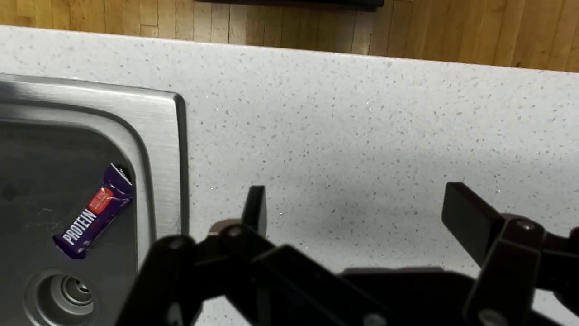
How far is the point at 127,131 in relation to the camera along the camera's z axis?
29.0 cm

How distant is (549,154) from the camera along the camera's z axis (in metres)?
0.282

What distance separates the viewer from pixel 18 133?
0.419 metres

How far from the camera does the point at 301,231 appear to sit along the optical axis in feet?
0.995

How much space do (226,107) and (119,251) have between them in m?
0.307

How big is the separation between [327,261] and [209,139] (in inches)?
6.15

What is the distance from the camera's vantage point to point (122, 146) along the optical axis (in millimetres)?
295

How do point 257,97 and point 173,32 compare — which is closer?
point 257,97

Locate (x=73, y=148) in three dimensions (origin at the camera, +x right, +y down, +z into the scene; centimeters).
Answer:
(-27.9, -1.4, 42.2)

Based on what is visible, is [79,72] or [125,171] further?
[125,171]

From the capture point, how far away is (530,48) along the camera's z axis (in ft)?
3.514

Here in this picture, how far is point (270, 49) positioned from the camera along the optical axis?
0.882 feet

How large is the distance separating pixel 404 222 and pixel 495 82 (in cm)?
13.9

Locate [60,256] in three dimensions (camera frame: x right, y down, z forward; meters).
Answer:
(-0.326, 0.136, 0.464)

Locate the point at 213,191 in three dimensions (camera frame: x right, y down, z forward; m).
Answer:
(-0.071, 0.029, 0.297)

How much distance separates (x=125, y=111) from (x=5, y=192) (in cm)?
30.4

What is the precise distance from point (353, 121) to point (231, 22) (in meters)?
0.953

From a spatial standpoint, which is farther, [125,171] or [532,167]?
[125,171]

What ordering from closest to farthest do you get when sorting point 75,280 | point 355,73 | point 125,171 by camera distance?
point 355,73 → point 125,171 → point 75,280

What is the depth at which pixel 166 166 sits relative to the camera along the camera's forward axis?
29.0 centimetres

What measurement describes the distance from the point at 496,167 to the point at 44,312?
24.87 inches

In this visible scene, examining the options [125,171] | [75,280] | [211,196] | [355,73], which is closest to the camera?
[355,73]

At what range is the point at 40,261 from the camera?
46.7cm
